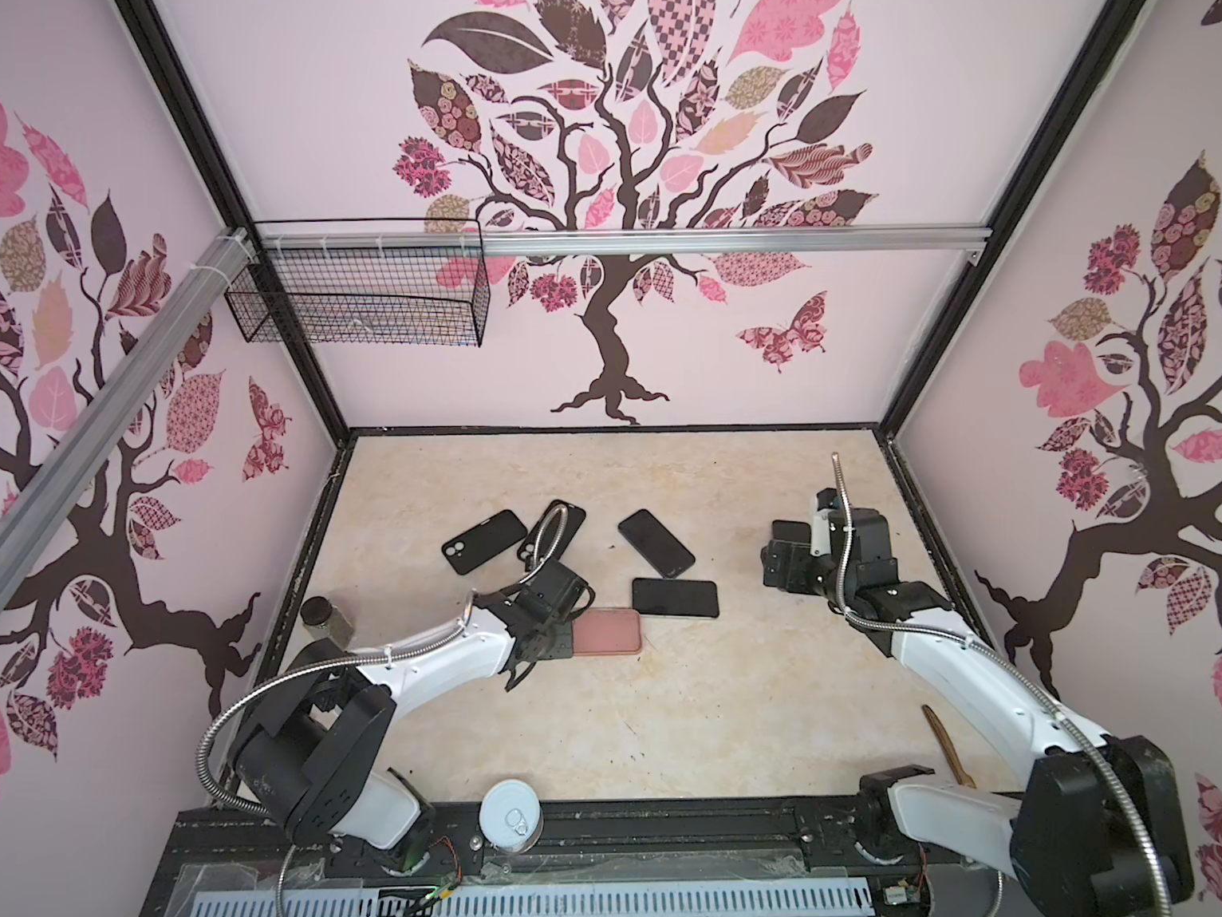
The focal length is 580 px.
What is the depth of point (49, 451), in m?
0.595
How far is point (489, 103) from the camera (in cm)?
80.5
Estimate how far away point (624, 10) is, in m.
0.729
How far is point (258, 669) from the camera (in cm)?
95.1
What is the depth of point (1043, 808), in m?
0.423
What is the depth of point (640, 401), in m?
1.240
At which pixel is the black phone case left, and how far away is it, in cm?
(475, 546), 105.1 cm
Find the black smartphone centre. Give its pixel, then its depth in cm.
(642, 529), 108.2 cm
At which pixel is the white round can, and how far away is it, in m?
(510, 816), 0.722 m
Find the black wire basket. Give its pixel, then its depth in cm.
(427, 297), 82.1 cm
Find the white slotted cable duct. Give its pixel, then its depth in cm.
(845, 898), 71.9 cm
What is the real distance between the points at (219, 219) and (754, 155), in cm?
81.1
